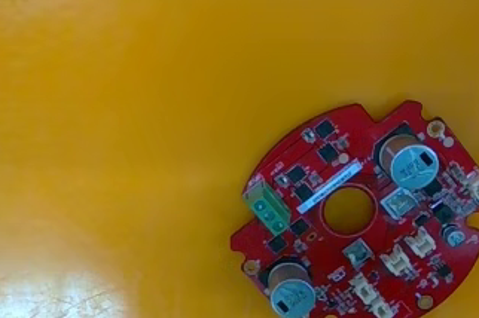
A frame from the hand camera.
Is the width of the circuit board at x=418, y=237 above 190 mm? Answer yes or no.
=> No
Is the width of the grey capacitor at x=409, y=164 above 9 mm? Answer yes or no.
=> Yes
Please report the distance between the lens and the circuit board at x=418, y=237. No need to be exact.
=> 215 mm
How long is the green terminal block at x=265, y=202 physically? No need to be exact.
=> 20 mm
What's the grasp width for the green terminal block at x=265, y=202? No need to be exact.
=> 11 mm
camera to the grey capacitor at x=409, y=164 distance pls
No need to be exact.
=> 192 mm
